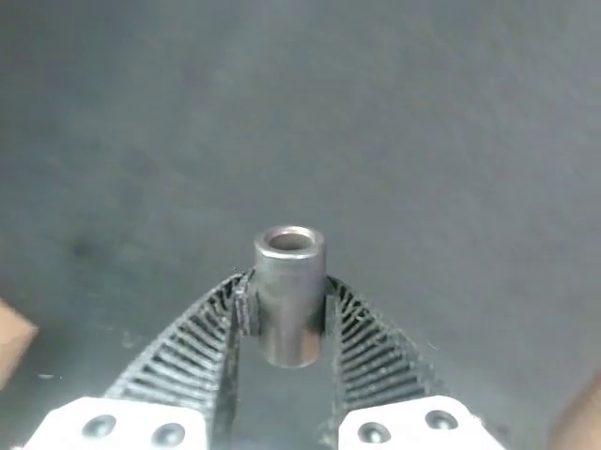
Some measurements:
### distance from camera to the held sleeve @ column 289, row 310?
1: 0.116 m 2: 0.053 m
1

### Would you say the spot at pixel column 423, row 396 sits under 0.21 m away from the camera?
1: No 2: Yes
2

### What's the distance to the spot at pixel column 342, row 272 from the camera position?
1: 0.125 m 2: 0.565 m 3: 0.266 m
3

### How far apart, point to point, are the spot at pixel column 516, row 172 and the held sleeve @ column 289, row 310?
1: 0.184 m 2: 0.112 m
1

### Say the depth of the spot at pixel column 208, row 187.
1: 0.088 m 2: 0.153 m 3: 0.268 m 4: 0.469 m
3

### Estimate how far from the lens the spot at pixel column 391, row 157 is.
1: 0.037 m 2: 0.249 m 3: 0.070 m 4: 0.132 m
2

